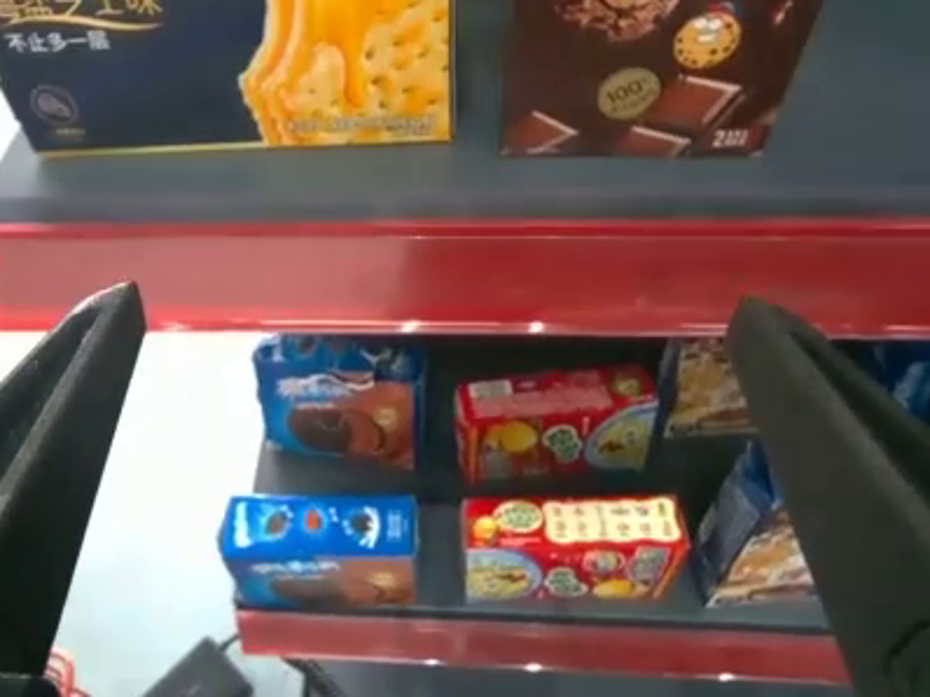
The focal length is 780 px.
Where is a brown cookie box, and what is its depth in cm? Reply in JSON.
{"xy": [667, 36], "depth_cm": 22.0}
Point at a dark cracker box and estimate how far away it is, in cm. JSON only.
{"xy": [211, 36], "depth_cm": 24.1}
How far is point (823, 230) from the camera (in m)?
0.233
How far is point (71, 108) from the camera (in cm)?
26.7
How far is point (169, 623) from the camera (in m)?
1.057
